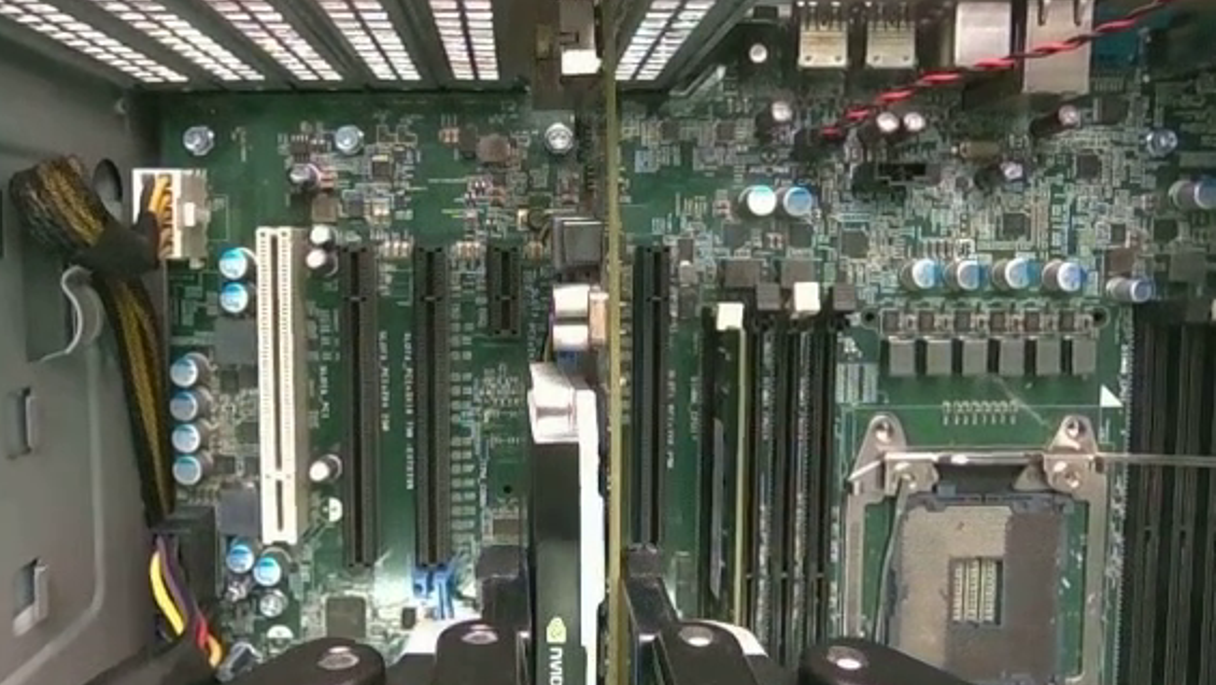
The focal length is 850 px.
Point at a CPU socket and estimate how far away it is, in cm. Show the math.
Position in the image: (969, 580)
Edges: (844, 568), (1105, 571)
Size in the image = √((1105 - 844)² + (571 - 568)²) = 261 px
True size ≈ 7.7 cm
Distance = focal length × true size / size in the image = 850 × 7.7 / 261 = 25.1 cm
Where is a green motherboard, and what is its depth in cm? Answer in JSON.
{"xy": [461, 171], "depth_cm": 23.7}
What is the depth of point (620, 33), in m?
0.18
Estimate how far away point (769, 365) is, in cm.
23.8
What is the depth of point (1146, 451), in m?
0.24
